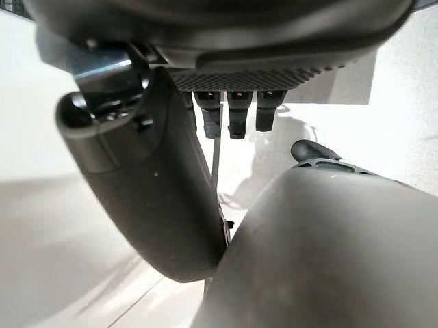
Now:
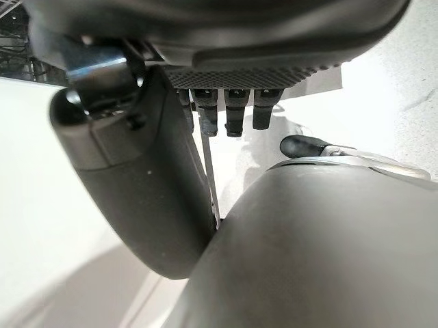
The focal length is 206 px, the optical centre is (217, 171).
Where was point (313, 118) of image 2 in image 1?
[331, 128]
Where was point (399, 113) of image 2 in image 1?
[417, 142]
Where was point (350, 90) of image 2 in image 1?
[374, 108]
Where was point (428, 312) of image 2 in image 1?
out of view
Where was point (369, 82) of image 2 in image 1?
[396, 104]
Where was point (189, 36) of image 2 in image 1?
on the gripper
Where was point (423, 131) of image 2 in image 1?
out of view
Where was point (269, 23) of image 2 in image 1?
on the gripper
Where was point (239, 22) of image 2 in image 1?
on the gripper
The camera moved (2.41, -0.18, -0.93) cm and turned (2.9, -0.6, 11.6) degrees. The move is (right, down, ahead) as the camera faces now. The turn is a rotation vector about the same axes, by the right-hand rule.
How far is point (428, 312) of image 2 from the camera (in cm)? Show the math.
In image 1: out of view, so can't triangulate
Depth: about 5.4 cm
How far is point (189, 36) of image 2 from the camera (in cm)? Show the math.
In image 1: it moves with the camera, so can't triangulate
Depth: about 4.8 cm
